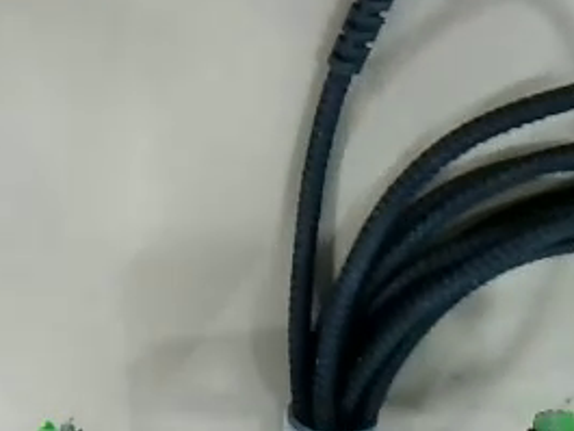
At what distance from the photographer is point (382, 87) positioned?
0.475ft

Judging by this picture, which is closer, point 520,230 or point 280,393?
point 520,230

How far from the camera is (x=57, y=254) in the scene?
0.498ft

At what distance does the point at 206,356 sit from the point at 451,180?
61 millimetres

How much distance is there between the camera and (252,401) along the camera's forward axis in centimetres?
16.4

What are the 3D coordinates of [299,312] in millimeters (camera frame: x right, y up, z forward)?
(2, -19, 151)

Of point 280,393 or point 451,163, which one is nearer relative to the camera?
point 451,163

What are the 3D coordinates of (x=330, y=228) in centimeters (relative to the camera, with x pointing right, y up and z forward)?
(0.8, -0.3, 15.3)

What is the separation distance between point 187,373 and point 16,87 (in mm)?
68

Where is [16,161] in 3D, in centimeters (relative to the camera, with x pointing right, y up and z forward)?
(-5.2, 1.1, 14.5)

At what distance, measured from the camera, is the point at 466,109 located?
14.7cm

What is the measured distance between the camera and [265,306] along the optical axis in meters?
0.158

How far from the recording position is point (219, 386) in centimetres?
16.3

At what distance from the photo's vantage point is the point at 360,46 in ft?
0.446

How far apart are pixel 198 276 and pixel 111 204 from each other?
0.022 metres

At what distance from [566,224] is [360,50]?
4.9 cm

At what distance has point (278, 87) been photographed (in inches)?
5.67

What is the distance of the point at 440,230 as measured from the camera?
146 mm

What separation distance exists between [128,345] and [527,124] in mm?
92

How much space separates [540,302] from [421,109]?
0.164ft
